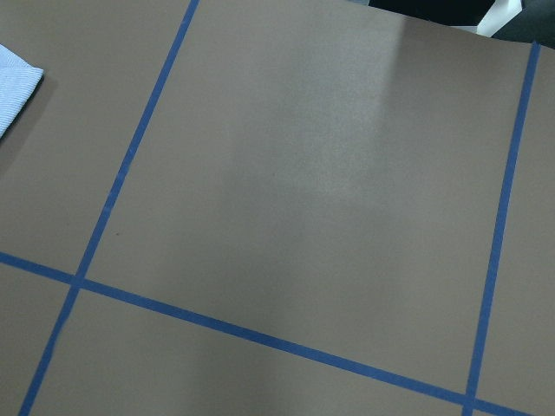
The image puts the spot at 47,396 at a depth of 380 mm.
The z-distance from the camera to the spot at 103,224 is 418 mm.
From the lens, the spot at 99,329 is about 394 mm away.
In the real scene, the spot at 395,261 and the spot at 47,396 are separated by 363 mm, point to point.
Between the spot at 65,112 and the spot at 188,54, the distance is 153 mm.
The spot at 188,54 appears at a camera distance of 465 mm.
